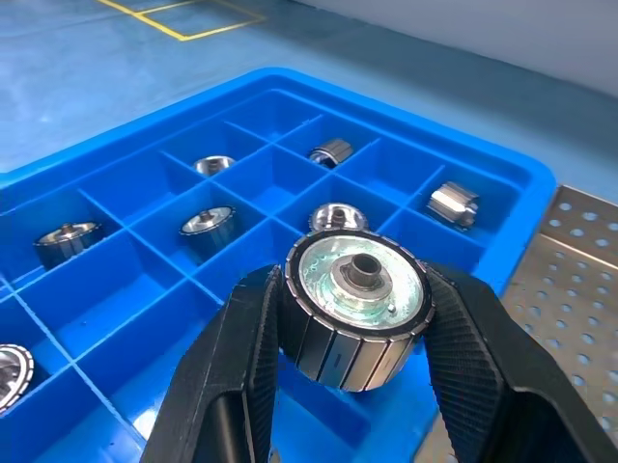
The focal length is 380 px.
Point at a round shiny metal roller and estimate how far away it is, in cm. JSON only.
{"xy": [357, 309], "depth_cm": 8.2}
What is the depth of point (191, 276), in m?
0.178
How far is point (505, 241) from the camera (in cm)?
18.7
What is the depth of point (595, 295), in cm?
23.6
